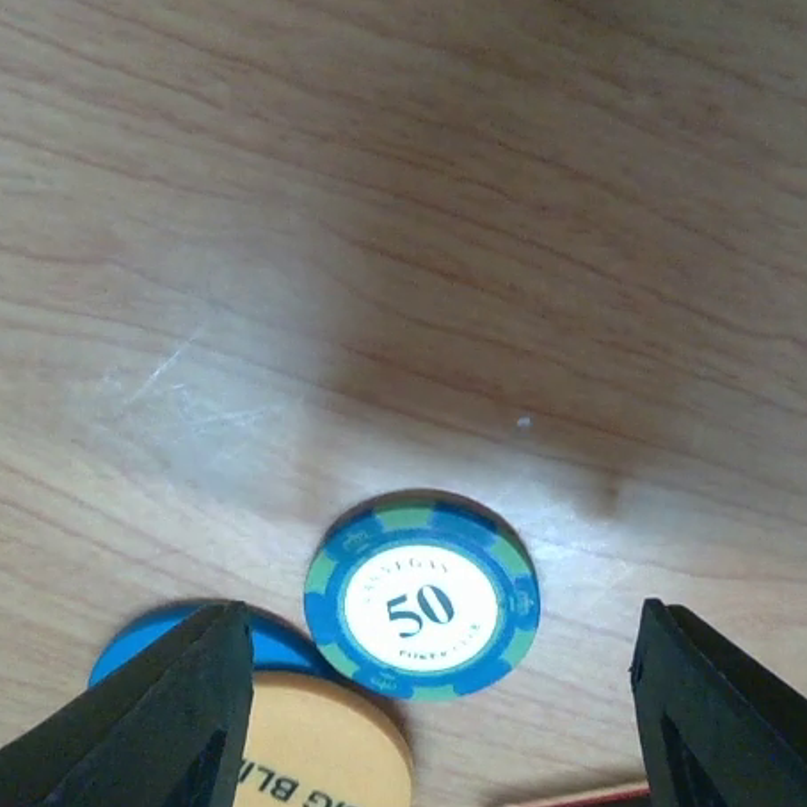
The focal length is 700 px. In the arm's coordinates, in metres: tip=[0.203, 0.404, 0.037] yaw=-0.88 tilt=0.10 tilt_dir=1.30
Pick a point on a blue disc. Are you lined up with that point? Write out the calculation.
Blue disc: pixel (420, 591)
Spot straight below the gripper: (450, 562)
Gap right in the image ~ -0.005 m
Gap up in the image ~ -0.006 m
Image right, in the arm's axes = (cos(yaw), sin(yaw)) = (cos(-0.88), sin(-0.88)) = (0.637, -0.771)
Image up, in the arm's axes = (-sin(yaw), cos(yaw)) = (0.771, 0.637)
Move = gap right * image right + gap up * image up = -0.005 * (0.637, -0.771) + (-0.006) * (0.771, 0.637) = (-0.008, 0.000) m
Target = tip + move = (0.203, 0.404) + (-0.008, 0.000) = (0.195, 0.404) m
Length of the move = sqrt((-0.008)**2 + 0.000**2) = 0.008 m
Lined up (within 0.02 m)? 0.008 < 0.02, so yes
